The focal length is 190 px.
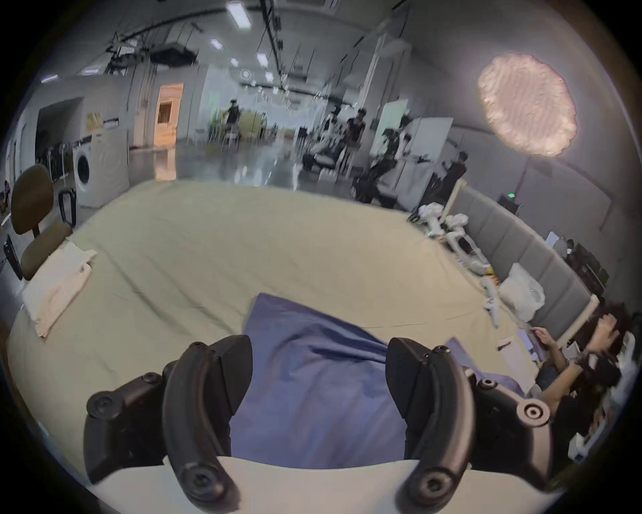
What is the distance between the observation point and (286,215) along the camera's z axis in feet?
2.173

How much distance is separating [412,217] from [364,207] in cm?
31.3

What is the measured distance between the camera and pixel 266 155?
4.383m

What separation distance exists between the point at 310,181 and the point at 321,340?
10.351 ft

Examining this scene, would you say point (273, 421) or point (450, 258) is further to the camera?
point (450, 258)

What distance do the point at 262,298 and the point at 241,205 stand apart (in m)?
0.442

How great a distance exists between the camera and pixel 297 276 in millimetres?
422

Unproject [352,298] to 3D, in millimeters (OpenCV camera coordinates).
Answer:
(69, 92, 411)

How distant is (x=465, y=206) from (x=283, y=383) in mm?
1377

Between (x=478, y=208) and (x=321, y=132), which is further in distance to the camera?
(x=321, y=132)

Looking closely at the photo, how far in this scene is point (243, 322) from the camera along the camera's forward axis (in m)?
0.295

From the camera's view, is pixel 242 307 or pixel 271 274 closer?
pixel 242 307

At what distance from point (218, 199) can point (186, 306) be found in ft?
1.656

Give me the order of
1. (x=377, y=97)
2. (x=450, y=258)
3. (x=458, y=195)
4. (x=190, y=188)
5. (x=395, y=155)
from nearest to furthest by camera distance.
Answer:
(x=190, y=188) < (x=450, y=258) < (x=458, y=195) < (x=395, y=155) < (x=377, y=97)

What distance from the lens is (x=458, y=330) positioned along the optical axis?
40.4 centimetres

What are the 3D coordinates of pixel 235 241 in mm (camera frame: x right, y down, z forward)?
(-226, -43, 467)

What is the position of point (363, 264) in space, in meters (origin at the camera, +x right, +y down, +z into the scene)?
(0.120, 0.020, 0.535)

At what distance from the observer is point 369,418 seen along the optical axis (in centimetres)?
20.3

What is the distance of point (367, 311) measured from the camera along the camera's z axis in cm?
39.2

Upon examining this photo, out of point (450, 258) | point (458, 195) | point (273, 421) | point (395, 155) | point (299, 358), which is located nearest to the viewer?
point (273, 421)

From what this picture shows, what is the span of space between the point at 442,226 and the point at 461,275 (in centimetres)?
51.1

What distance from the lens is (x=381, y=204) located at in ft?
8.797

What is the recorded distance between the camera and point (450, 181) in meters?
3.430
